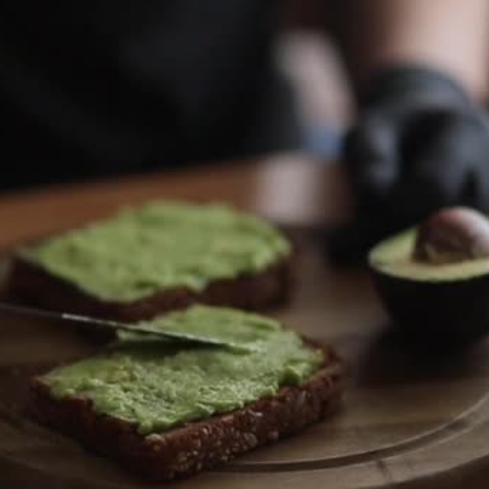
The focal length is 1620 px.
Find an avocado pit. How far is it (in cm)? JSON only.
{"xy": [456, 236], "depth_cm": 66.9}
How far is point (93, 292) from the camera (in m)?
0.709
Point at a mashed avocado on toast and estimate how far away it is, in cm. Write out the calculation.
Location: (188, 371)
Opposite edges: (50, 391), (319, 351)
Apparent span = √((319 - 50)² + (391 - 351)²) = 272 px
Physical span ≈ 10.4 cm
Distance = focal length × physical span / apparent span = 1620 × 10.4 / 272 = 61.9 cm
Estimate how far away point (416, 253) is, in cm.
68.3
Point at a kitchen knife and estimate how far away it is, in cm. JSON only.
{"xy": [90, 322], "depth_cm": 66.2}
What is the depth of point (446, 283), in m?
0.656
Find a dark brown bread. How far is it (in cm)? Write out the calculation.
Location: (199, 433)
Opposite edges: (42, 422), (339, 402)
Apparent span = √((339 - 42)² + (422 - 402)²) = 298 px
Physical span ≈ 11.0 cm
Distance = focal length × physical span / apparent span = 1620 × 11.0 / 298 = 59.8 cm
